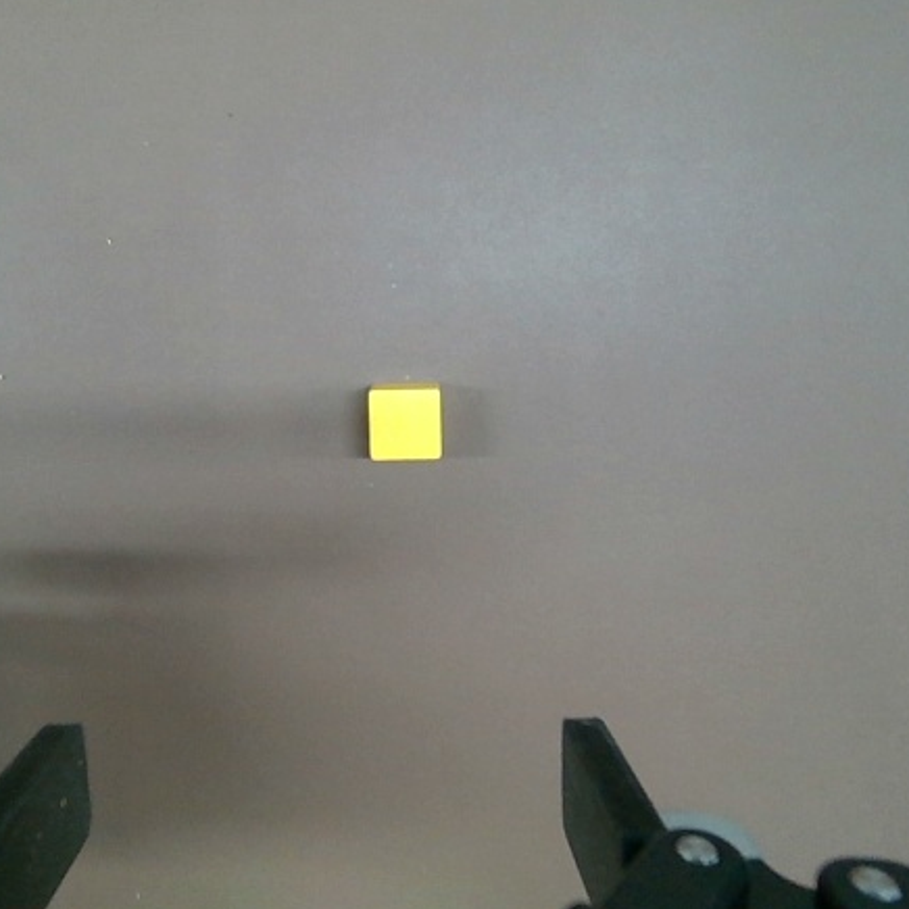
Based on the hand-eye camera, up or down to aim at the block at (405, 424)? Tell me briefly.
It has to go up to point at the block at (405, 424).
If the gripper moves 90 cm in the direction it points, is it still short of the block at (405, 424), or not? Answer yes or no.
no
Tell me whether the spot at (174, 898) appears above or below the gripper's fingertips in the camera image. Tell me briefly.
The spot at (174, 898) appears below the gripper's fingertips in the camera image.
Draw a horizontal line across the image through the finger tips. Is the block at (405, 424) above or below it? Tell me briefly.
The block at (405, 424) appears above the finger tips in the image.
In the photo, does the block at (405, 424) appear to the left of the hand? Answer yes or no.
no
